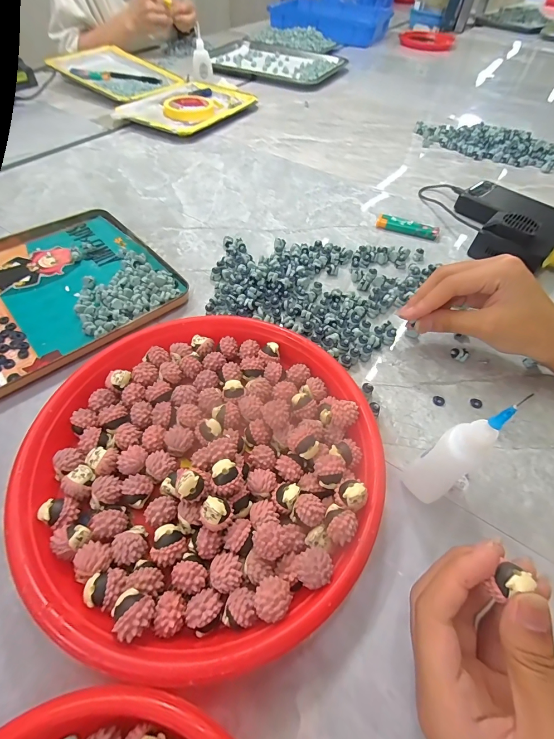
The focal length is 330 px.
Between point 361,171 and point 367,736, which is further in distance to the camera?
point 361,171

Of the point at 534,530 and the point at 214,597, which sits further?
the point at 534,530

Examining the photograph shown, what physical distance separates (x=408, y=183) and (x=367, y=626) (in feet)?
1.93

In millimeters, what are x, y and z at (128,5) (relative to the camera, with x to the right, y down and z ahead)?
(-390, -957, 874)

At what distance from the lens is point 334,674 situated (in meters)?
0.18

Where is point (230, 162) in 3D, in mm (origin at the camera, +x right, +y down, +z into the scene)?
(-78, -346, 555)

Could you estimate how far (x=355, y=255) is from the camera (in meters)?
0.39

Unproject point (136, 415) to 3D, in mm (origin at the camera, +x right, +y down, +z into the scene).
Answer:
(-103, 34, 244)

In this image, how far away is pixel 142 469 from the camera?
226 mm

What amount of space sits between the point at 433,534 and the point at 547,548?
73 millimetres

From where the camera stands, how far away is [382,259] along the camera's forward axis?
15.54 inches

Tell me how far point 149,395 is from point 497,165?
70.3 centimetres

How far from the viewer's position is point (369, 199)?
0.49m

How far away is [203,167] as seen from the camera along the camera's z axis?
0.54m

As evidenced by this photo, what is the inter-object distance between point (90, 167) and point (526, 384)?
65.6 centimetres

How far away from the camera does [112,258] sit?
1.266 ft

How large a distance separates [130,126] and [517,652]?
0.83m

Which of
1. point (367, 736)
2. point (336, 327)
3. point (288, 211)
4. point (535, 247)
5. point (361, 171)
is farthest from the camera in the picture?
point (361, 171)

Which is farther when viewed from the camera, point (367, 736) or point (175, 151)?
point (175, 151)

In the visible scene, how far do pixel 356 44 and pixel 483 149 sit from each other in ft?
2.79

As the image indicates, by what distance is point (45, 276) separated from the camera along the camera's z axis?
1.186 ft

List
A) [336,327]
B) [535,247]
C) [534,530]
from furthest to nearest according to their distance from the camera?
[535,247]
[336,327]
[534,530]

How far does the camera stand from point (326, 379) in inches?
10.66
